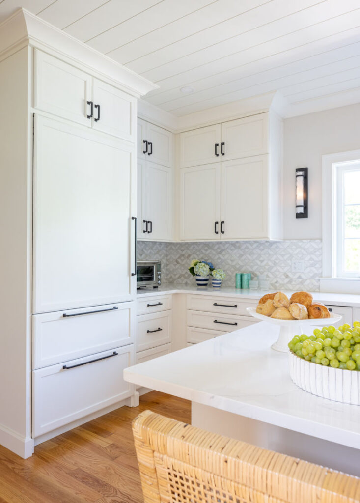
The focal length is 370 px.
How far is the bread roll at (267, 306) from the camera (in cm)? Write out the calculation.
Opposite edges: (268, 299), (268, 316)
True size ≈ 5.9 cm
Size in the image = 316 − 299 = 17 px
Depth = focal length × true size ÷ size in the image = 370 × 5.9 ÷ 17 = 128.4 cm
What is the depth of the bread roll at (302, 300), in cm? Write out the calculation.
Opposite edges: (291, 295), (312, 302)
True size ≈ 7.8 cm
Size in the image = √((312 − 291)² + (302 − 295)²) = 22 px
Depth = focal length × true size ÷ size in the image = 370 × 7.8 ÷ 22 = 131.2 cm
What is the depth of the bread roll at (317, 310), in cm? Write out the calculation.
Opposite edges: (307, 311), (329, 311)
True size ≈ 7.1 cm
Size in the image = 329 − 307 = 22 px
Depth = focal length × true size ÷ size in the image = 370 × 7.1 ÷ 22 = 119.4 cm
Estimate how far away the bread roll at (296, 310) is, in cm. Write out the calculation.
Opposite edges: (289, 311), (307, 311)
True size ≈ 6.2 cm
Size in the image = 307 − 289 = 18 px
Depth = focal length × true size ÷ size in the image = 370 × 6.2 ÷ 18 = 127.4 cm
